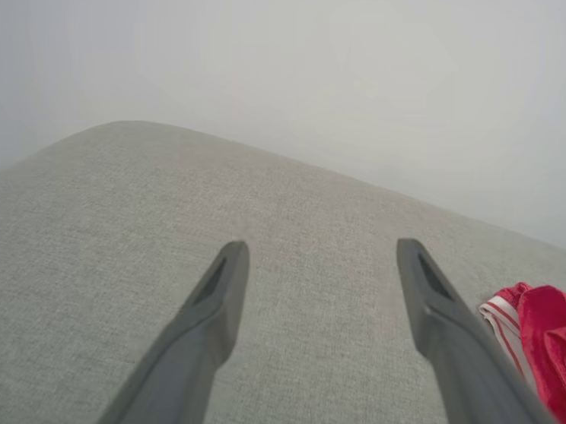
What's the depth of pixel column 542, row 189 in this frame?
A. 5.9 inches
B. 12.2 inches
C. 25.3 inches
C
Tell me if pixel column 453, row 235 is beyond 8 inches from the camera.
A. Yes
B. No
A
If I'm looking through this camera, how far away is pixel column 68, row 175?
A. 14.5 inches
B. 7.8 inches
A
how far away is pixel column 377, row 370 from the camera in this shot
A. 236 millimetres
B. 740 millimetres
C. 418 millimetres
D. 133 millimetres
A
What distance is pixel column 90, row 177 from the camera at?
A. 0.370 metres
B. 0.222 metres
A
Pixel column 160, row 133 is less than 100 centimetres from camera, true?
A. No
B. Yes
B
